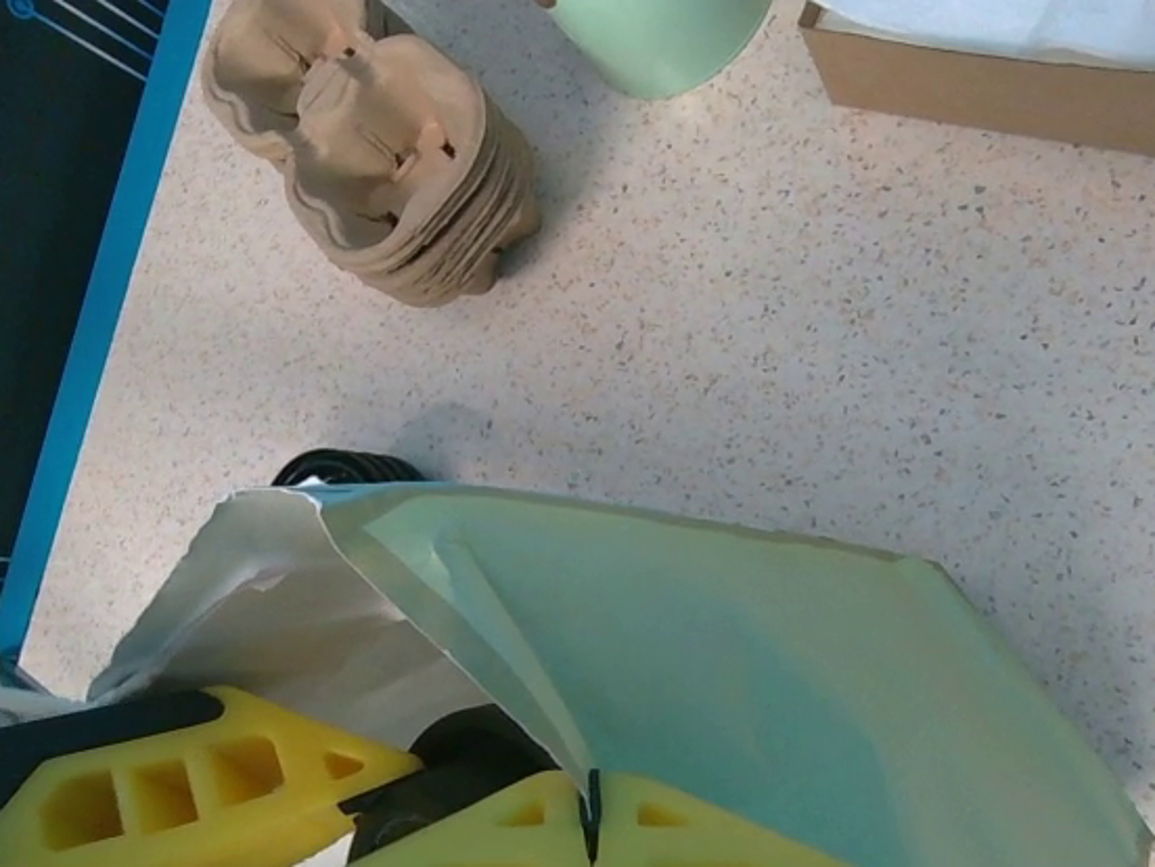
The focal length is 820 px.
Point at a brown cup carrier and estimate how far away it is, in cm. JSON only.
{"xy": [404, 168], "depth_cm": 42.5}
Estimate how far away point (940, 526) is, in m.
0.33
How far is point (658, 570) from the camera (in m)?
0.12
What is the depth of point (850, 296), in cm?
35.7
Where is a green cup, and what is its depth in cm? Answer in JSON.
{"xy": [651, 47], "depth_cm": 38.3}
